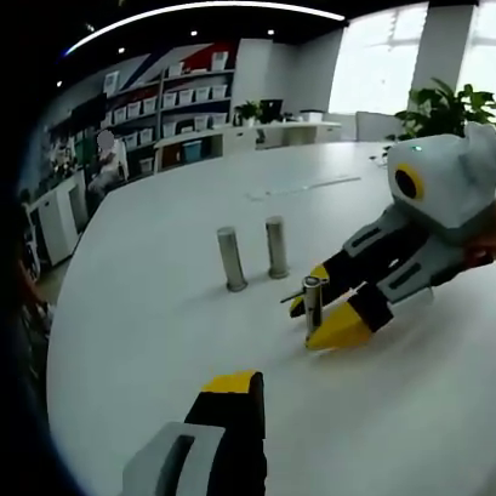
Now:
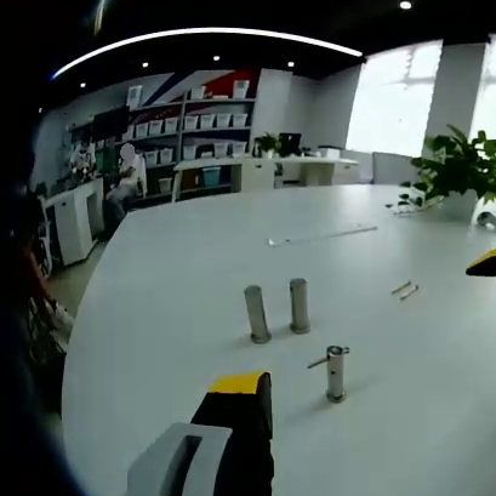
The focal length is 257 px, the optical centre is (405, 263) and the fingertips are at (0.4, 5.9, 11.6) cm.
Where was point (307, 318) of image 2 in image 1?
[285, 261]
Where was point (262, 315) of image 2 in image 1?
[237, 263]
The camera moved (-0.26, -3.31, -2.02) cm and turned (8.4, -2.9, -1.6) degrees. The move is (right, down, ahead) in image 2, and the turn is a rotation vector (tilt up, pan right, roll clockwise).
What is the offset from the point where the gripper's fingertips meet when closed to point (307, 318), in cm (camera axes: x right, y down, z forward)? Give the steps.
In image 1: (285, 261)
Lens distortion: too large to triangulate
Depth ~ 28.3 cm
Right of the camera ~ -11.5 cm
Down from the camera ~ 6.5 cm
Offset = (right, down, depth) - fingertips = (-11.5, 6.5, 28.3) - (0.4, 5.9, 11.6) = (-11.9, 0.6, 16.7) cm
Between the fingers? no
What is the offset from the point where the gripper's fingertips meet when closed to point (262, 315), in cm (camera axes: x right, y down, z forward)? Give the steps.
In image 1: (237, 263)
Lens distortion: too large to triangulate
Depth ~ 24.2 cm
Right of the camera ~ -15.4 cm
Down from the camera ~ 5.6 cm
Offset = (right, down, depth) - fingertips = (-15.4, 5.6, 24.2) - (0.4, 5.9, 11.6) = (-15.8, -0.3, 12.6) cm
Between the fingers? no
